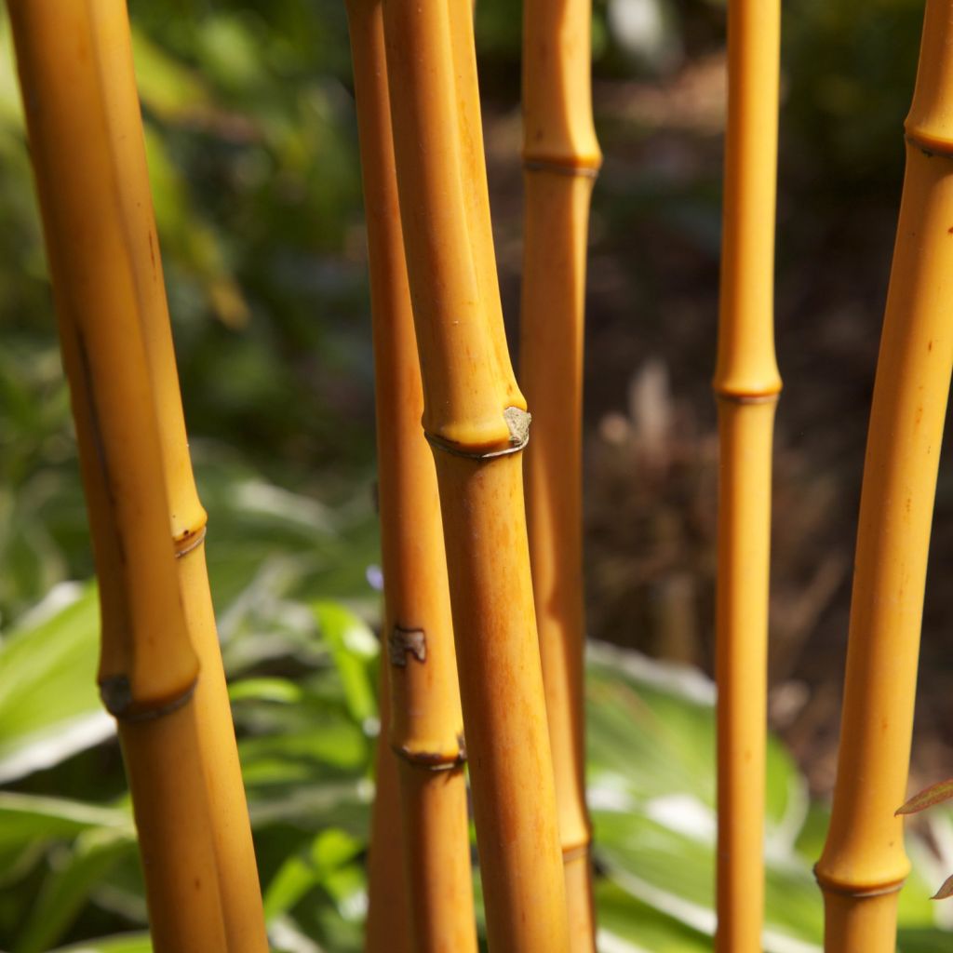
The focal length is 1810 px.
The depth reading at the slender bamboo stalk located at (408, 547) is 595 millimeters.
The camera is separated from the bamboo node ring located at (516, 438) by 531 millimeters.
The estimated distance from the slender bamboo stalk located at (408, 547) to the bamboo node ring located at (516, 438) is 80 millimeters.
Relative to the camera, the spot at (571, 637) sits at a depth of 681 millimeters.
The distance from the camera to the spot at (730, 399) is 658 millimeters.
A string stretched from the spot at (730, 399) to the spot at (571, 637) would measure 108 millimeters.
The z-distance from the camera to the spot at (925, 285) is 556 millimeters.
